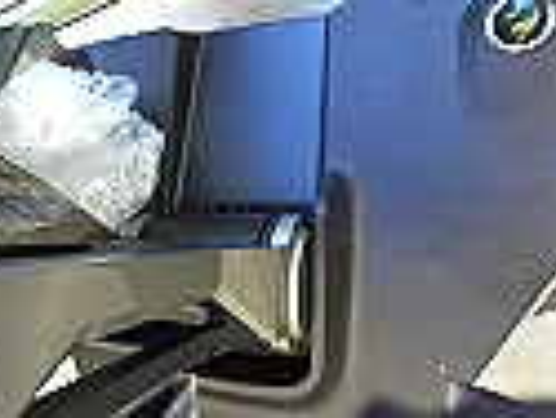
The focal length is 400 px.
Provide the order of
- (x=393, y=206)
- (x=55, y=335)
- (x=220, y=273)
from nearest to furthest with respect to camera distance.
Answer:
(x=55, y=335), (x=220, y=273), (x=393, y=206)

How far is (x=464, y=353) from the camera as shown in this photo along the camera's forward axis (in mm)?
358

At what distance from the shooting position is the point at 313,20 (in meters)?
0.44

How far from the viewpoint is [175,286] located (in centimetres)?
22.0

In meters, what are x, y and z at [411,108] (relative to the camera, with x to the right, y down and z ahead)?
(0.127, -0.095, 0.387)

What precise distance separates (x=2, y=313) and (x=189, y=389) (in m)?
0.08

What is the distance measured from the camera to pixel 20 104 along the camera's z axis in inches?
11.98

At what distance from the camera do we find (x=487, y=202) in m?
0.36

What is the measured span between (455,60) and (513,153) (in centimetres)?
10.1

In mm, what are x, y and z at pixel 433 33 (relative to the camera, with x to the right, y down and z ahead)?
(146, -166, 384)

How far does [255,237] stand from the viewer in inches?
13.69

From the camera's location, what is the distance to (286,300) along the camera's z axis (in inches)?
13.48

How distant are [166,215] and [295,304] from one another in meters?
0.16

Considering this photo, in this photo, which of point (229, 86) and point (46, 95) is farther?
point (229, 86)

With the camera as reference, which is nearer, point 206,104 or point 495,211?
point 495,211

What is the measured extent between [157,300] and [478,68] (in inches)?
13.52

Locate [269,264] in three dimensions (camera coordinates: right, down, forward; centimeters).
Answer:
(-0.7, 4.4, 31.9)

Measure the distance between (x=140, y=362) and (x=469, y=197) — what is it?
1.002 ft

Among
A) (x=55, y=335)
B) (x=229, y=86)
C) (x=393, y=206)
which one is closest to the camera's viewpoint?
(x=55, y=335)

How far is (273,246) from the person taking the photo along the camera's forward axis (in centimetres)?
33.0

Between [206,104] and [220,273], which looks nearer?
[220,273]

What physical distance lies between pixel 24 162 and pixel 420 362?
0.38 m

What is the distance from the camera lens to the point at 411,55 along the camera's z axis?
0.39 metres
